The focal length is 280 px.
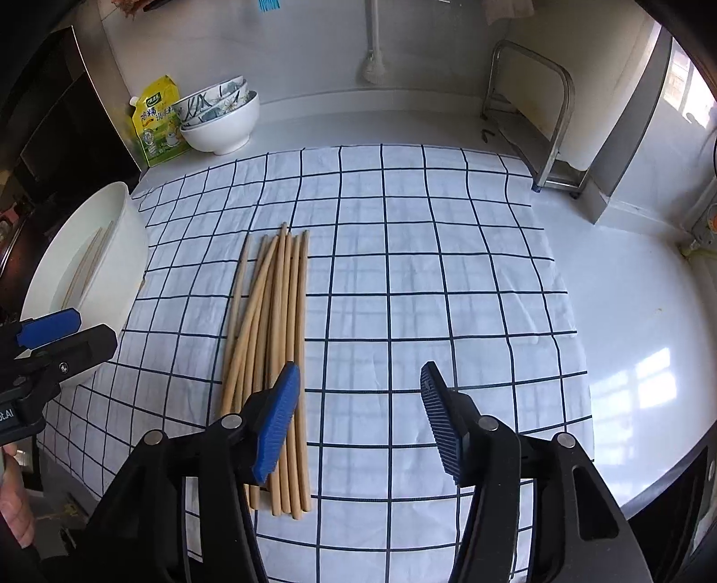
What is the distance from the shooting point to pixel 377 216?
25.8cm

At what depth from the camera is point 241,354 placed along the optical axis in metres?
0.192

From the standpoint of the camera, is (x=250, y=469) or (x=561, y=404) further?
(x=561, y=404)

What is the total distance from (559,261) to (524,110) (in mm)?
219

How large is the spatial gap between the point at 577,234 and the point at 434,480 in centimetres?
29.9

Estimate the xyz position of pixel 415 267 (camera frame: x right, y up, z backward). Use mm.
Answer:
(47, 32, -227)

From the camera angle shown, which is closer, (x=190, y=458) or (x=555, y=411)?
(x=190, y=458)

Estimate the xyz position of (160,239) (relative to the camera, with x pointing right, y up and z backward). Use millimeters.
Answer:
(-253, 84, -275)

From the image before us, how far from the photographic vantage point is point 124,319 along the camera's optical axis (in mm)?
212

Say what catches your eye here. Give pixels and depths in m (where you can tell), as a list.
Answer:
- yellow seasoning pouch (157, 123): 0.330 m
- dark grid (403, 268): 0.228 m
- metal rack (533, 117): 0.236 m
- cream oval tray (119, 250)

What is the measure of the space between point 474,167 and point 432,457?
0.277 m

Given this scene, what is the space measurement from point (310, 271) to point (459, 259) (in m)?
0.130

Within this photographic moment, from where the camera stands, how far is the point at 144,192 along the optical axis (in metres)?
0.326

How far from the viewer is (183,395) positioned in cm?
18.7

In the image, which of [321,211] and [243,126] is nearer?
[321,211]

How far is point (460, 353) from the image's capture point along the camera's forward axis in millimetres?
191

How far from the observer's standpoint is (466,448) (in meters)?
0.069

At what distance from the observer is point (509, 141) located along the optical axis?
295 millimetres
